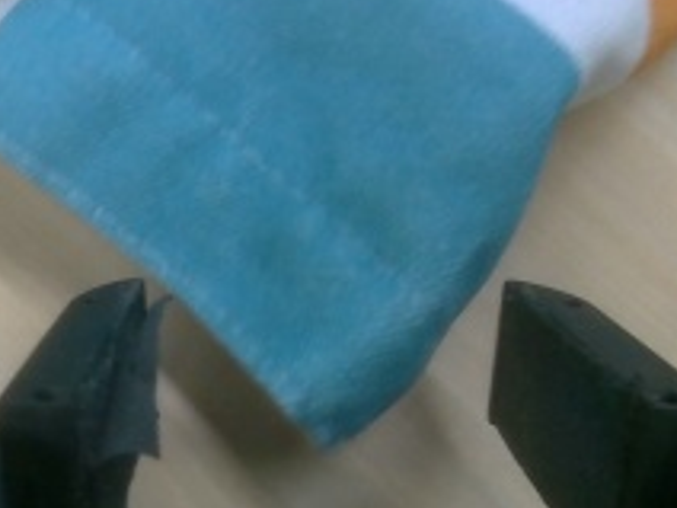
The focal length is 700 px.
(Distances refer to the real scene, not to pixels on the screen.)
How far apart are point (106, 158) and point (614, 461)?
8.7 cm

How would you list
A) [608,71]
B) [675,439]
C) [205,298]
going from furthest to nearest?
[608,71] → [205,298] → [675,439]

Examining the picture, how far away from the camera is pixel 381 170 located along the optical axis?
0.393ft

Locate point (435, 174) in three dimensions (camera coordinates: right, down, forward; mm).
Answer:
(16, -13, 120)

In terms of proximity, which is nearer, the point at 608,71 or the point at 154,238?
the point at 154,238

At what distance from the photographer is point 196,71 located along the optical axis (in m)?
0.120

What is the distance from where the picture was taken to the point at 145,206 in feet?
0.372

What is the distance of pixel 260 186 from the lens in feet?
0.382

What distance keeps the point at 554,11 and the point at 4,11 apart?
0.102 m

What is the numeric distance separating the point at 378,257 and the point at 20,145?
0.063 meters

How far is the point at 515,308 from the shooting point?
9.6cm

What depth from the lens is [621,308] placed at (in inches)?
5.80

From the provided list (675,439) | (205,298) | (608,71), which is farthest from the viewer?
(608,71)

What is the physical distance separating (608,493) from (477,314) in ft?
0.225

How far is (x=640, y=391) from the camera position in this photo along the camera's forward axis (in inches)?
2.91

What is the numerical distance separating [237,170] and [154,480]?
0.057 m

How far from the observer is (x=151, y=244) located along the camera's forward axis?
102mm

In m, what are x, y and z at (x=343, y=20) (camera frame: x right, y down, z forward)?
(0.000, -0.042, 0.128)

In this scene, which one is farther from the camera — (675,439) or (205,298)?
(205,298)

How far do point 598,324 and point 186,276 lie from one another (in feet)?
0.181

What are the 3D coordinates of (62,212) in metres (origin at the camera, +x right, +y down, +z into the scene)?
(-0.054, -0.008, 0.132)

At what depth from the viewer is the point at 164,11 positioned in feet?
0.402

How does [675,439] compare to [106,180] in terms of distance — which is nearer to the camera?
[675,439]
